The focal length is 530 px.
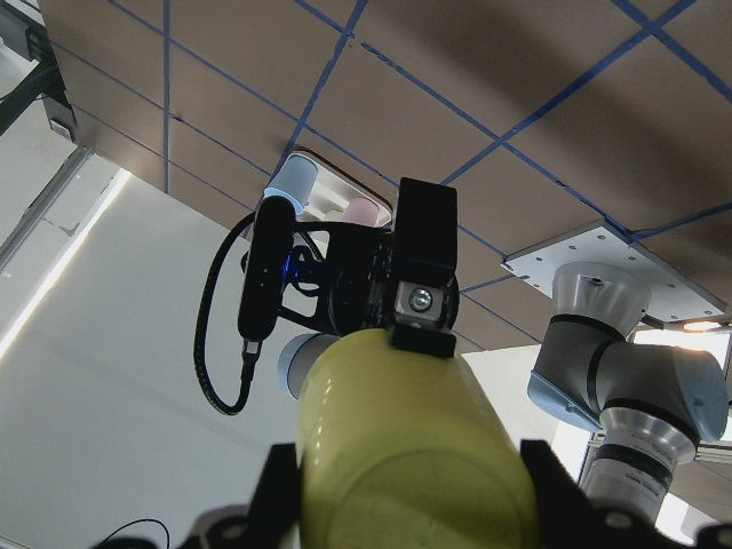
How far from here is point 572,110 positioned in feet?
1.986

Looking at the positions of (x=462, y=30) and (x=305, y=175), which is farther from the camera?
(x=305, y=175)

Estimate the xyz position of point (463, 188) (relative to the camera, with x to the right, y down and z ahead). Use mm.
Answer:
(151, -138, 834)

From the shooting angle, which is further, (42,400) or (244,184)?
(42,400)

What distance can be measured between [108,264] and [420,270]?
2388mm

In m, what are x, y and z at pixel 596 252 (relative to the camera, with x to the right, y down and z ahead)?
(0.344, -0.036, 0.797)

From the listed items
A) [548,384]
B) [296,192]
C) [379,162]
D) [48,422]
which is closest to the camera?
[548,384]

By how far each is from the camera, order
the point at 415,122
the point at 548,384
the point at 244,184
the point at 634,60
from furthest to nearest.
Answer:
the point at 244,184, the point at 548,384, the point at 415,122, the point at 634,60

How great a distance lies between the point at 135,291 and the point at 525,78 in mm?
2133

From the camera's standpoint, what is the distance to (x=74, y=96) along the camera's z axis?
1.122 metres

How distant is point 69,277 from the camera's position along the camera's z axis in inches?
89.88

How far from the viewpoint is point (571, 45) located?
1.747ft

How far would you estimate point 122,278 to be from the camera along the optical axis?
2.333 metres

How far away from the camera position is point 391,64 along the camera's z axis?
0.664 meters

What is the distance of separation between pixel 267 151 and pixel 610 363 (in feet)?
2.256

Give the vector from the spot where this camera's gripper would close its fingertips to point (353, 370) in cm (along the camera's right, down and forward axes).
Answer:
(-1.6, -2.9, 0.1)

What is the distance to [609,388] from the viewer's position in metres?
0.718

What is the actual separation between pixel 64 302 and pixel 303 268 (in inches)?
90.31

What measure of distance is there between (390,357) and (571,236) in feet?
2.316

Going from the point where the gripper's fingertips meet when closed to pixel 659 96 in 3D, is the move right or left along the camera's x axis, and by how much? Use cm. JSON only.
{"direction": "right", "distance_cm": 28.6}

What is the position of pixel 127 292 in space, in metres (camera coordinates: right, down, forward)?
(-1.051, 0.070, 2.327)

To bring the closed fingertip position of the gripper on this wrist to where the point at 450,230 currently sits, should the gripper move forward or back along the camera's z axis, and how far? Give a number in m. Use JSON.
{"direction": "forward", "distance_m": 0.092}

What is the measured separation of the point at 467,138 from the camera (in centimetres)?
72.6

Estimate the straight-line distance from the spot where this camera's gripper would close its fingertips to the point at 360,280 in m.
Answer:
0.191

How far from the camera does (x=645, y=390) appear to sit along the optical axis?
0.675 metres

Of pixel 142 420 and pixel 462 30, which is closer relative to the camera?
pixel 462 30

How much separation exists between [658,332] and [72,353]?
2205 millimetres
